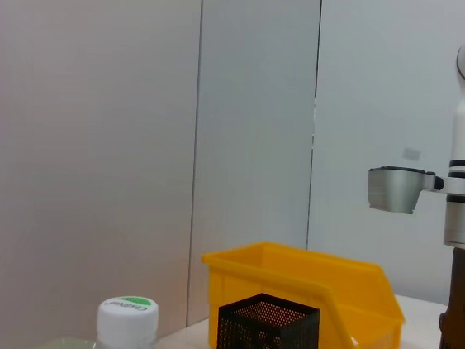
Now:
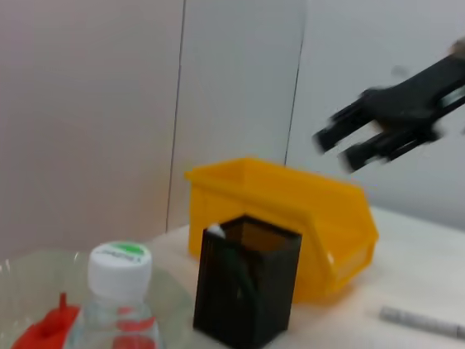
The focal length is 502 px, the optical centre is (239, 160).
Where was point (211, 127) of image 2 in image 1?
[228, 216]
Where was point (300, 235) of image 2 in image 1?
[318, 310]
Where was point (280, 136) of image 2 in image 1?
[299, 226]
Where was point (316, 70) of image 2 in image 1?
[330, 160]
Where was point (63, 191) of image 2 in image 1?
[82, 277]
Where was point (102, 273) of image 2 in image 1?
[110, 321]
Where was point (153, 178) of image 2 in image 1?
[171, 266]
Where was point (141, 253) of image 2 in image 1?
[148, 304]
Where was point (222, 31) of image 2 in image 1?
[235, 124]
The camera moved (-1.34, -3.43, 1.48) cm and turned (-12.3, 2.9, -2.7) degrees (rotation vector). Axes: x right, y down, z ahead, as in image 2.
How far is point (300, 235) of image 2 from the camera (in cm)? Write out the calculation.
In image 1: (318, 310)
Lens distortion: small
Corrected for the turn = (318, 310) rotated by (12.3, -2.9, 2.7) degrees = (285, 200)
Parallax in y = 200 − 235 = -35 px
Pixels from centre = 200 − 160 = 40 px
Depth = (focal length × move down − pixels from centre × move ahead) / parallax = (502 × (-3.43) − 40 × 1.48) / (-35) = (-1721.86 − 59.2) / (-35) = -1781.06 / (-35) = 50.9 cm
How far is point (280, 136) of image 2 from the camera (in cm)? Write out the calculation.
In image 1: (299, 226)
Lens distortion: small
Corrected for the turn = (299, 226) rotated by (12.3, -2.9, 2.7) degrees = (272, 120)
Parallax in y = 120 − 136 = -16 px
Pixels from centre = 120 − 160 = -40 px
Depth = (focal length × move down − pixels from centre × move ahead) / parallax = (502 × (-3.43) − (-40) × 1.48) / (-16) = (-1721.86 − (-59.2)) / (-16) = -1662.66 / (-16) = 103.9 cm
